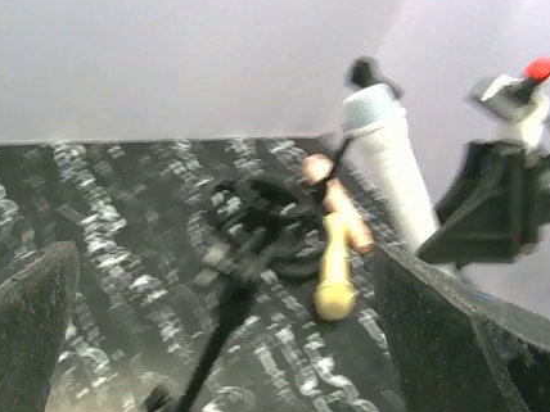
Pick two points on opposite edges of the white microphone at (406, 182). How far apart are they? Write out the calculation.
Actual size ≈ 14.4 cm
Edge pixels: (359, 90), (433, 232)
Size in pixels = √((433 − 359)² + (232 − 90)²) = 160 px
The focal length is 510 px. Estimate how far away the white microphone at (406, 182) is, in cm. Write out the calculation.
Depth = focal length × actual size / size in pixels = 510 × 14.4 / 160 = 45.9 cm
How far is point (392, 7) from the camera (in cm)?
102.4
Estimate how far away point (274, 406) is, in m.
0.573
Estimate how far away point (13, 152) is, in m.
0.780
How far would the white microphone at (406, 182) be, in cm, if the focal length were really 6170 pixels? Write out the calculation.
Depth = focal length × actual size / size in pixels = 6170 × 14.4 / 160 = 555.3 cm
